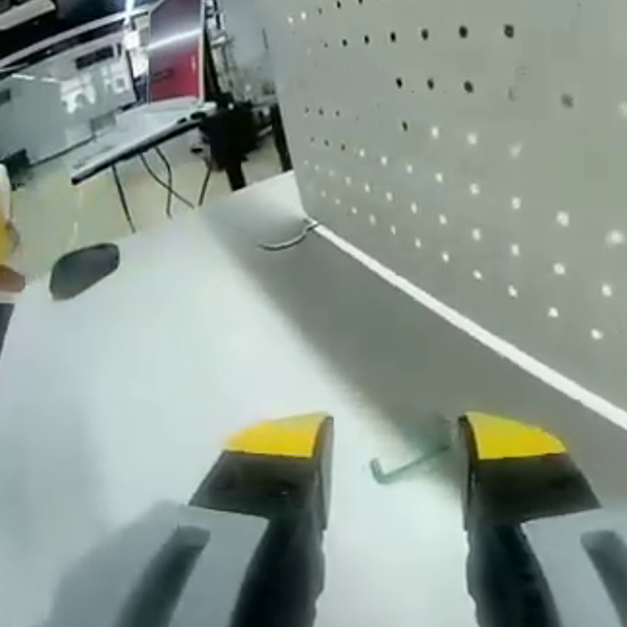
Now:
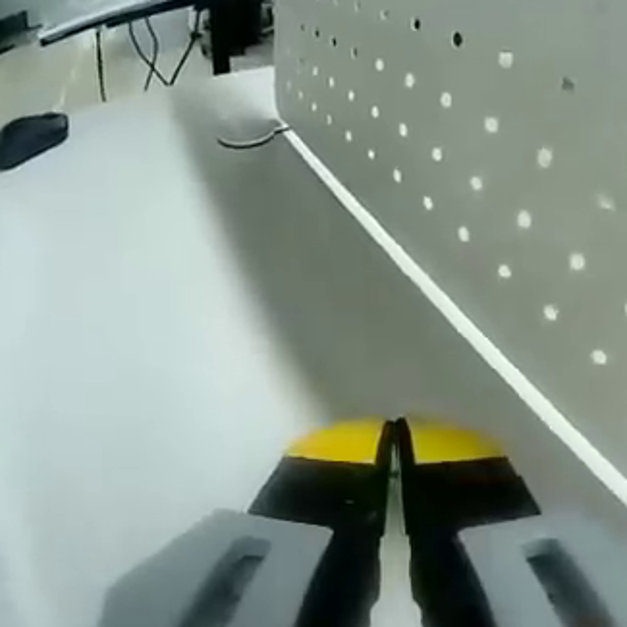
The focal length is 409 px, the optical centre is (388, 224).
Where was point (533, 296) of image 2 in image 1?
[580, 325]
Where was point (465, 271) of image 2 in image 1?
[521, 320]
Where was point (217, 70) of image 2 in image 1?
[235, 185]
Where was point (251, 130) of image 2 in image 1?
[286, 232]
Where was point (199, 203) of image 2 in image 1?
[263, 309]
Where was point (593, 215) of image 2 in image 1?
[604, 244]
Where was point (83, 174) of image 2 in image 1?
[142, 298]
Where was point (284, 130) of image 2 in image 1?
[315, 226]
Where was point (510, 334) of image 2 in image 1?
[563, 359]
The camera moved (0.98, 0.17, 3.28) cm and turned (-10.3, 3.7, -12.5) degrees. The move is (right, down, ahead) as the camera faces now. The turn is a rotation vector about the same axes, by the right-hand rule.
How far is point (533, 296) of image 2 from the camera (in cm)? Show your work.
Same point in image 1: (580, 325)
Lens distortion: too large to triangulate
Depth by eye ≈ 14.8 cm
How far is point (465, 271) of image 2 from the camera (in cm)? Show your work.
Same point in image 1: (521, 320)
Lens distortion: too large to triangulate
Depth by eye ≈ 18.0 cm
